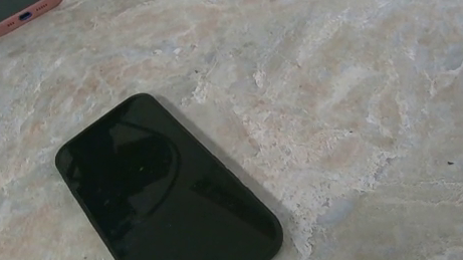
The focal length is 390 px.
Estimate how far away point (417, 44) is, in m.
0.256
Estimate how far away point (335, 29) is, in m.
0.276
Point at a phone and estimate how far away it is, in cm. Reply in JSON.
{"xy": [186, 231], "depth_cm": 20.4}
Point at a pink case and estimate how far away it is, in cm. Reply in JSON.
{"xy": [47, 3], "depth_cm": 35.0}
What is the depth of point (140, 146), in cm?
23.9
